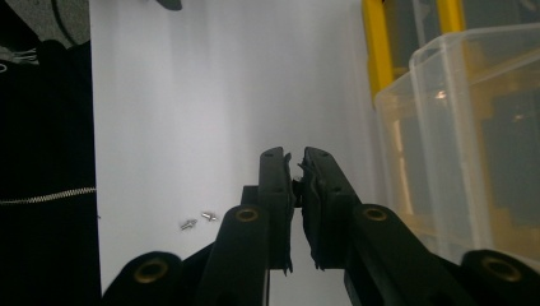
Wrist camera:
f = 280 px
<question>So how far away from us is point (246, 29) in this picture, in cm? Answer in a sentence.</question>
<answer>The distance between the lens and point (246, 29) is 30 cm.</answer>
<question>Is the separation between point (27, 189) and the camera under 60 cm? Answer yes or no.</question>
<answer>Yes</answer>
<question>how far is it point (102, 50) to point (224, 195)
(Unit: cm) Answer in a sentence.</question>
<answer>The distance separating point (102, 50) and point (224, 195) is roughly 20 cm.</answer>
